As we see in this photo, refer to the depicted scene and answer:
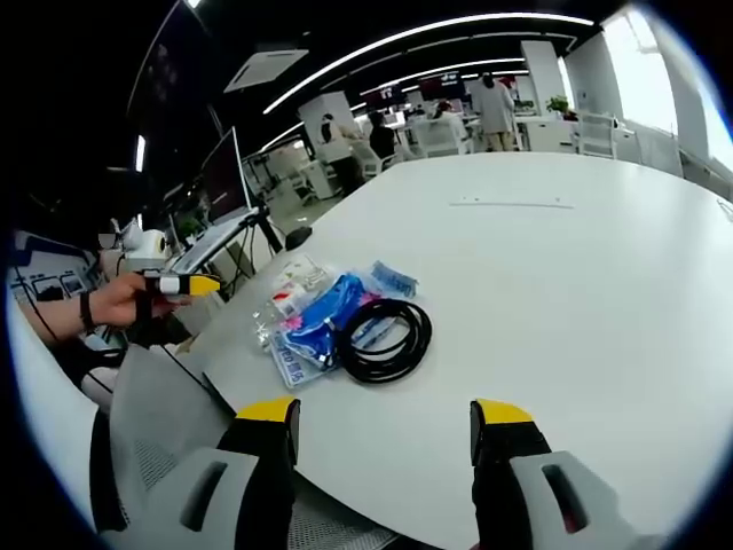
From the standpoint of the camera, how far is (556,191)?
1.424ft

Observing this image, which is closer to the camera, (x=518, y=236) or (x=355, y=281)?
(x=355, y=281)

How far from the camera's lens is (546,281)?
10.32 inches

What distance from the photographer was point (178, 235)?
1.027 meters

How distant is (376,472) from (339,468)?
0.119 feet

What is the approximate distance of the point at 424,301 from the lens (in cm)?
31.4

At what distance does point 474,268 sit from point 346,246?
11.46 inches

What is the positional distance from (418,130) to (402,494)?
10.138ft

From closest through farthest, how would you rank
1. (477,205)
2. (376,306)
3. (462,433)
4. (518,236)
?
(462,433)
(376,306)
(518,236)
(477,205)

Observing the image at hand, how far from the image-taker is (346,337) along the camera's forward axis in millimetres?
274

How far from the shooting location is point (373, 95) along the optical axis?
2799mm

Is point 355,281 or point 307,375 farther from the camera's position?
point 355,281

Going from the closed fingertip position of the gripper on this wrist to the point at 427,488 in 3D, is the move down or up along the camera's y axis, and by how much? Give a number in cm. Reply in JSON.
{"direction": "down", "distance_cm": 10.7}

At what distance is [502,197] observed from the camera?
484 millimetres

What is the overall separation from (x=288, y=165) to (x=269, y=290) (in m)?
4.889

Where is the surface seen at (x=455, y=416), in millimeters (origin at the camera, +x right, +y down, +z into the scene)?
(68, 115, 186)

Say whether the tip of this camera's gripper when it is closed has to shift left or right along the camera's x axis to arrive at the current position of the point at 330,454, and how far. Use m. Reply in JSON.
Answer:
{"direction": "left", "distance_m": 0.058}

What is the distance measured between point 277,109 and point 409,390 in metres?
5.910

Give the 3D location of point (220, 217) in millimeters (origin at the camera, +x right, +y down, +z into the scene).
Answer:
(-529, -233, 656)

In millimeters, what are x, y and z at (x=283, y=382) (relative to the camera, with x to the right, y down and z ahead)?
(-125, 124, 281)

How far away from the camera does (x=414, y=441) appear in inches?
7.07

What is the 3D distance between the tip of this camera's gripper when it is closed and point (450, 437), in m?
0.099

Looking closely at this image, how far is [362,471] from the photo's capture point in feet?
0.552

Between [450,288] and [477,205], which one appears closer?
[450,288]

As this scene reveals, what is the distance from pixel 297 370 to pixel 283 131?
572.1cm

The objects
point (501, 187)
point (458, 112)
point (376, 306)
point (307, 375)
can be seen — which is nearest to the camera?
point (307, 375)

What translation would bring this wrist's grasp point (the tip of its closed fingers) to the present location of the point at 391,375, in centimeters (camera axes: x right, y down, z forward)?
(0.1, 3.6, 11.2)
